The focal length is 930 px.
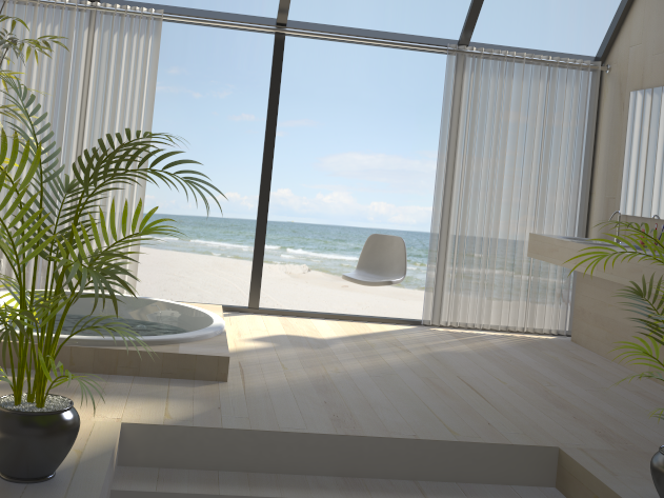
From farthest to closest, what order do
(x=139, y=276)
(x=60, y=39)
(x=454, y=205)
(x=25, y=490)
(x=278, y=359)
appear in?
(x=139, y=276) → (x=454, y=205) → (x=60, y=39) → (x=278, y=359) → (x=25, y=490)

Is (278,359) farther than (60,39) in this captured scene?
No

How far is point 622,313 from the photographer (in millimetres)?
6213

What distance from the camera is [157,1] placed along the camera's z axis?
53.4ft

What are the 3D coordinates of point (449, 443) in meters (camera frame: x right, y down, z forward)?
(0.49, 0.81, 3.99)

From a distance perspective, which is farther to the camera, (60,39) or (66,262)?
(60,39)

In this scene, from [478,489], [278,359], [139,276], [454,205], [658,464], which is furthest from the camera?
[139,276]

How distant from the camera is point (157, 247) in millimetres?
16773

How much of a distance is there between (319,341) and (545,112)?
2507mm

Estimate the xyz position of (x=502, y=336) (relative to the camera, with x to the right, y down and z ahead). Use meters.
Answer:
(1.25, 0.63, 6.93)

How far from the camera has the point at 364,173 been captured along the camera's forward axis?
17.1 m

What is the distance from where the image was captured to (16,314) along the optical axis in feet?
9.56

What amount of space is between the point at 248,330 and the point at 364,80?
1145 cm

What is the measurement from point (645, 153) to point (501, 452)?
3015mm

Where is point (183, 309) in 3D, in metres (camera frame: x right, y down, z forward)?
(-0.93, 0.37, 5.89)

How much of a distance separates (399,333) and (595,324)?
1375 mm

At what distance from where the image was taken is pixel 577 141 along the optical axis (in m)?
6.99

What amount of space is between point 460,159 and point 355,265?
412 inches

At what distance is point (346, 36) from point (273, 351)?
2.43 metres

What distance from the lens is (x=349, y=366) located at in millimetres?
5307

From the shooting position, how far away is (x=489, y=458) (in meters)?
4.02

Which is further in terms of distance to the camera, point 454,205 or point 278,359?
point 454,205

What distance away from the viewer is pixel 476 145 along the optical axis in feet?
22.6
